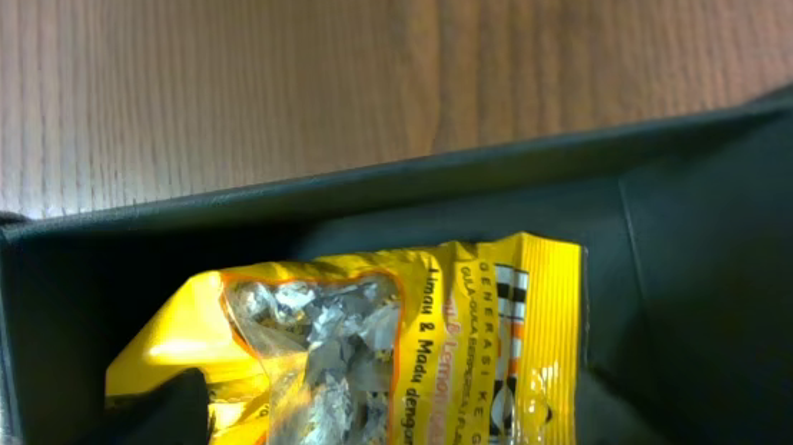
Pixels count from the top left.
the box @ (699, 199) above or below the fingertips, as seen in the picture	above
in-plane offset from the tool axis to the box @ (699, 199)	3.7 in right, 0.9 in up
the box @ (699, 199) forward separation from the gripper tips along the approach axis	2.3 in
